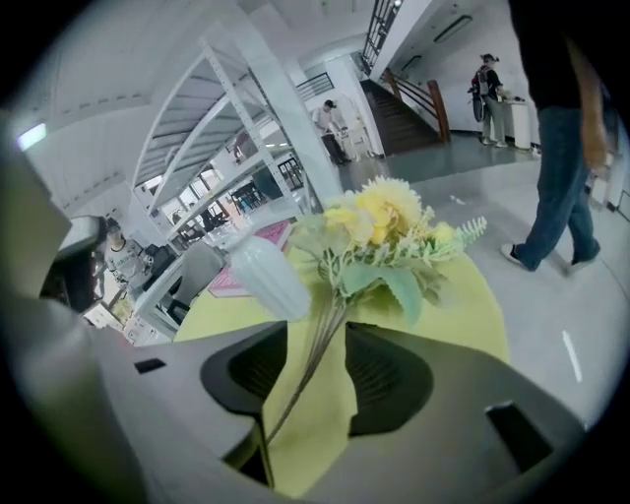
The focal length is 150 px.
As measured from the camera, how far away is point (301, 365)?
14.4 cm

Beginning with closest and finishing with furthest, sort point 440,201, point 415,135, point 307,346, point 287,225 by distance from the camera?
point 307,346 < point 287,225 < point 440,201 < point 415,135

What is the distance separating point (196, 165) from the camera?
1.27m

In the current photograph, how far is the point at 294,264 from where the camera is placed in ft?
0.98

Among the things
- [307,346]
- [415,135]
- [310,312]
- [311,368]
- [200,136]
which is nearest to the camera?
[311,368]

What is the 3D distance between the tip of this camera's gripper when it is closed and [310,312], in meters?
0.09

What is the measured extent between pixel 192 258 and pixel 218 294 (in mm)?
781

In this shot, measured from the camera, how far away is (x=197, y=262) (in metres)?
0.83

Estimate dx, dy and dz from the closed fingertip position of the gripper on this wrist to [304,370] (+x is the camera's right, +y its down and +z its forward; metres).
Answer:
(-0.006, 0.084, 0.032)

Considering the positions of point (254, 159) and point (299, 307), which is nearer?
point (299, 307)

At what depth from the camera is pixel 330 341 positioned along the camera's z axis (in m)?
0.15

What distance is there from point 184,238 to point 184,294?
523.2 cm

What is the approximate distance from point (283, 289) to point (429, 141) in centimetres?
390.7

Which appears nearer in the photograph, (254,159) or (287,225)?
(287,225)

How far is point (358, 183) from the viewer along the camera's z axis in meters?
2.00

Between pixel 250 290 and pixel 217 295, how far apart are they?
0.23m

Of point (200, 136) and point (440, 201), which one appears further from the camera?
point (440, 201)

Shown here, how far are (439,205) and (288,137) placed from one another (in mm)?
1668

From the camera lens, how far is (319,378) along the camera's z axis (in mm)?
127

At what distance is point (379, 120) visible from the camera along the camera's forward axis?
2159 millimetres

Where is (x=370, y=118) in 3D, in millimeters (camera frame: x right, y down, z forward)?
(1008, -2402, 2124)

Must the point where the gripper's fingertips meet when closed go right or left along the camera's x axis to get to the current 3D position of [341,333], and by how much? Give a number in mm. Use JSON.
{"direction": "right", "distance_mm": 36}

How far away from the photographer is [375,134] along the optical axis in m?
2.30

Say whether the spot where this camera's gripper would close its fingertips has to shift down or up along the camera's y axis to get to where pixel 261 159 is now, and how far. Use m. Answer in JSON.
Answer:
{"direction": "up", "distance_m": 0.605}

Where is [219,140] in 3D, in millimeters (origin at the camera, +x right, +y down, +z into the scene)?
(-922, -1034, 1076)

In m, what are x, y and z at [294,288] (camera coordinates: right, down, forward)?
(-0.025, 0.047, 0.169)

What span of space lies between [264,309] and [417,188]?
172.2 cm
